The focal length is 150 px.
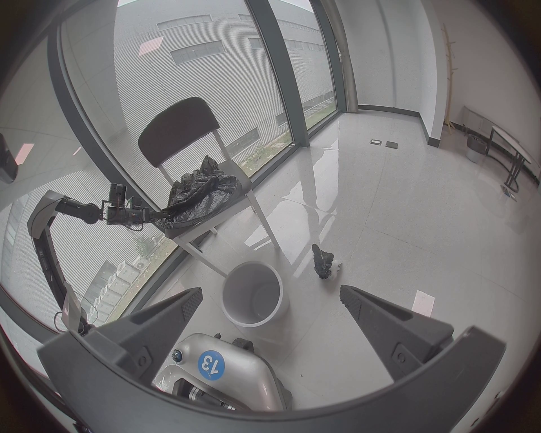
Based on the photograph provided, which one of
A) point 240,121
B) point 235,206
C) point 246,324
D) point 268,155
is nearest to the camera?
point 246,324

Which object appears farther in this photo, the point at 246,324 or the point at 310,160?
the point at 310,160

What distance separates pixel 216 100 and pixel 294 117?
80.6 centimetres

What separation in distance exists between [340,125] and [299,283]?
2.063 metres

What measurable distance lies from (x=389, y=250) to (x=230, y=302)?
75.4 cm

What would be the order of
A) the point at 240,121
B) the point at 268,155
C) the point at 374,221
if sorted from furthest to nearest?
the point at 268,155 → the point at 240,121 → the point at 374,221

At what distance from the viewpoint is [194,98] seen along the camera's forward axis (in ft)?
1.658

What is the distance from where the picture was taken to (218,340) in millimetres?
380

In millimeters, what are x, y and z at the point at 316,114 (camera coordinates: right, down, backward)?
(627, -1377, -1664)

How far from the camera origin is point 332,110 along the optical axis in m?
1.923

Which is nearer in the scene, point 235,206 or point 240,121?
point 235,206

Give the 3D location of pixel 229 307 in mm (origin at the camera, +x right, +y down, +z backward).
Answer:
(-146, 324, -465)

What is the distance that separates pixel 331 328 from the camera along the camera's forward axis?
47.3 cm

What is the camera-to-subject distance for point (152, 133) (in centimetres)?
50.1

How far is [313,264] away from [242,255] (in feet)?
1.341

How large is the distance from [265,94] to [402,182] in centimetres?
129.6

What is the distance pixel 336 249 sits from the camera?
68.6 centimetres

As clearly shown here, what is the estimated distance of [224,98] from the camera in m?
0.831

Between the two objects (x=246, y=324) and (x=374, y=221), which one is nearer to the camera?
(x=246, y=324)

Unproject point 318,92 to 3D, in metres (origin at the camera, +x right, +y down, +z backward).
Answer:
(0.663, -1.693, -1.543)

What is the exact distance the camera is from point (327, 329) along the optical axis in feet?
1.556

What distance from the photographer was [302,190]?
1.052m

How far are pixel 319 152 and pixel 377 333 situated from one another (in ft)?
5.018
